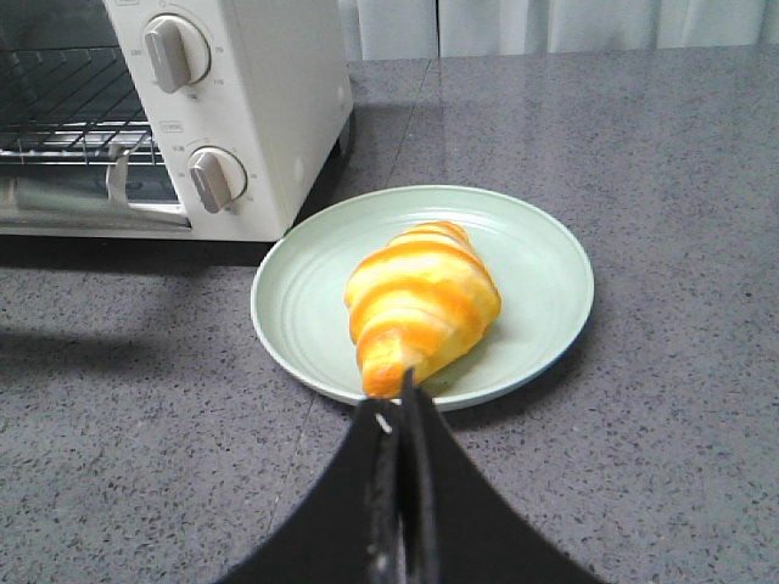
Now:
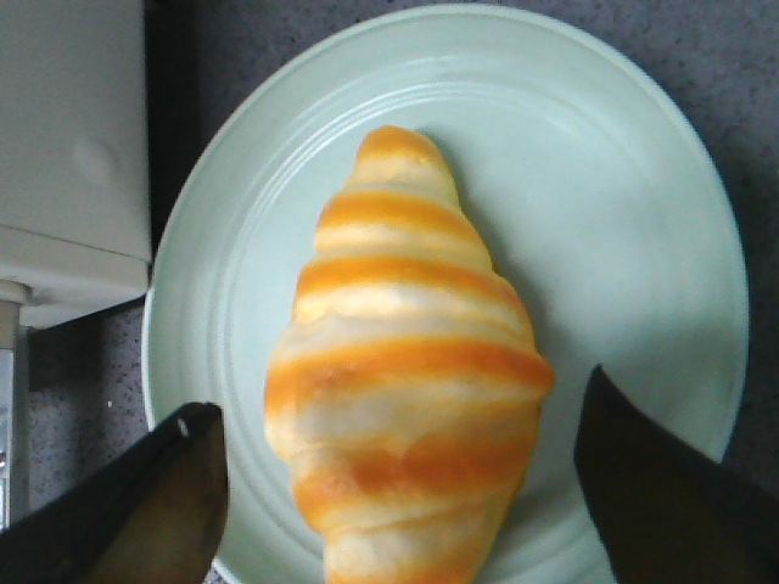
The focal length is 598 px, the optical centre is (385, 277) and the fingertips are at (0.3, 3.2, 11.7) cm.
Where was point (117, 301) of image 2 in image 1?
[267, 237]
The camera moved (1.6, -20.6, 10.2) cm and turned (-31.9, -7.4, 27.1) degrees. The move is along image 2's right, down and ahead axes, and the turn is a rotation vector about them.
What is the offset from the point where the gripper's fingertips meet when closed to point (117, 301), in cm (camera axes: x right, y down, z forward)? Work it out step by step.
Same point in image 1: (267, 237)
Lens distortion: small
Corrected for the turn = (267, 237) rotated by (31.9, 7.4, -27.1) degrees = (236, -76)
Parallax in y = -76 − 301 = -377 px
Pixels from centre = -76 − 277 = -353 px
Depth = (focal length × move down − pixels from centre × move ahead) / parallax = (598 × (-20.6) − (-353) × 10.2) / (-377) = (-12318.8 − (-3600.6)) / (-377) = -8718.2 / (-377) = 23.1 cm
Right of the camera = (x − centre x) × depth / focal length = (117 − 385) × 23.1 / 598 = -10.4 cm
Down from the camera = (y − centre y) × depth / focal length = (301 − 277) × 23.1 / 598 = 0.9 cm
From the fingertips = (right, down, depth) − fingertips = (-10.4, 0.9, 23.1) − (0.3, 3.2, 11.7) = (-10.7, -2.3, 11.4) cm
Between the fingers? no
